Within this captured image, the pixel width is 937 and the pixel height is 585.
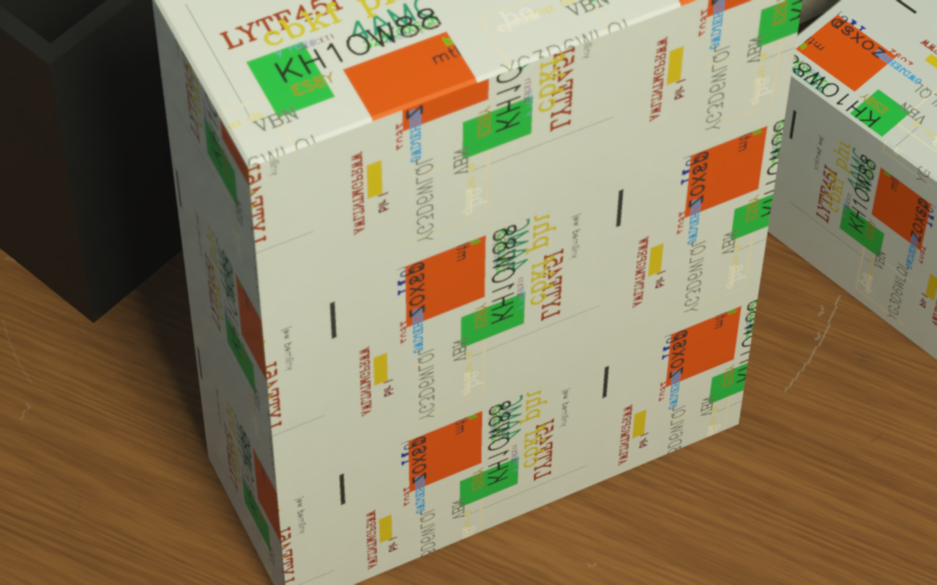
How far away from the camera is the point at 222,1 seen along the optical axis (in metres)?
0.681

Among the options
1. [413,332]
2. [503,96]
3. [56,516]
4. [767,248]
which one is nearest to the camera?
[503,96]

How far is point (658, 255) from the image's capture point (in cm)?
76.3

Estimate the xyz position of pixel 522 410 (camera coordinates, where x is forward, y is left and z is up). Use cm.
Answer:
(79.2, -1.4, -3.2)

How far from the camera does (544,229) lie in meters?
0.729

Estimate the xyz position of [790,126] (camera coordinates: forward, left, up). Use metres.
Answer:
(0.851, -0.093, 0.048)

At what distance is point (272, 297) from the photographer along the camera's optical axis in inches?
27.45

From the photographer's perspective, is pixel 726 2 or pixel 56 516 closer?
pixel 726 2

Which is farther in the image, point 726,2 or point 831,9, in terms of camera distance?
point 831,9

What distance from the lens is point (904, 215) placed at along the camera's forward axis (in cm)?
83.5

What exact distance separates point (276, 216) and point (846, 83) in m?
0.224

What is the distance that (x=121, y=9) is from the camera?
31.06 inches

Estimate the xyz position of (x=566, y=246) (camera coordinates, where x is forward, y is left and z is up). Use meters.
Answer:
(0.739, -0.025, 0.011)

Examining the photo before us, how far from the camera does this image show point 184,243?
759mm

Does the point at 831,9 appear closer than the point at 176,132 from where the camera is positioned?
No

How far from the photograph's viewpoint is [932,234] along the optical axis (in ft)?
2.726

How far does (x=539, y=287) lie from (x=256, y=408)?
0.078 m

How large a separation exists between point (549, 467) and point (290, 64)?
0.637 ft

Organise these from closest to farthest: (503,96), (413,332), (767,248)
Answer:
(503,96) < (413,332) < (767,248)

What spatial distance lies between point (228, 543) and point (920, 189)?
0.218m

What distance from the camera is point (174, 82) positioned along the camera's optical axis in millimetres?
696

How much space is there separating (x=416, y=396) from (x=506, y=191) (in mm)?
77

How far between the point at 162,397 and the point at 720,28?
0.241m
